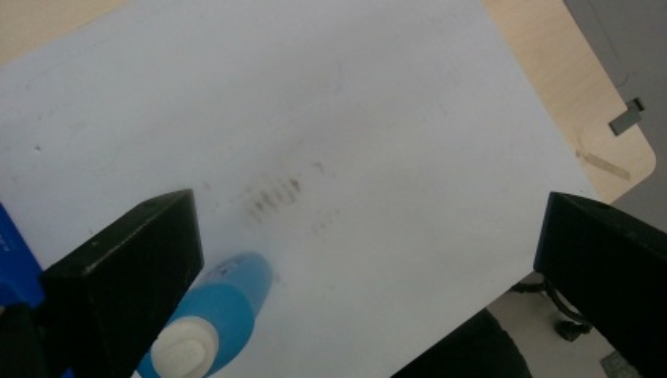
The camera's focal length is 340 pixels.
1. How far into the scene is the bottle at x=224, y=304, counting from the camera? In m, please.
Measured from the camera, the bottle at x=224, y=304 is 0.208 m away.
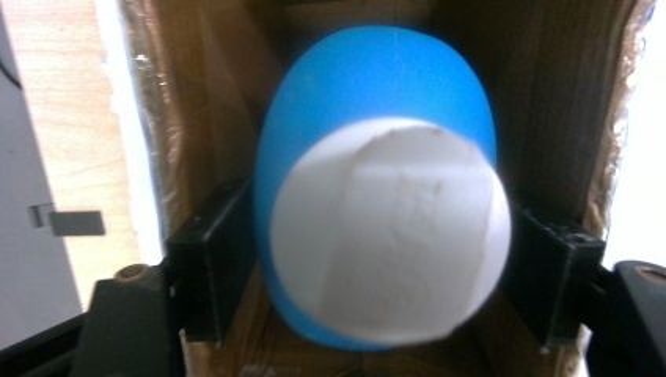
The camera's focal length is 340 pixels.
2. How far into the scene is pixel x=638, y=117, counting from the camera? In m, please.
Measured from the camera, pixel x=638, y=117 is 0.219 m away.
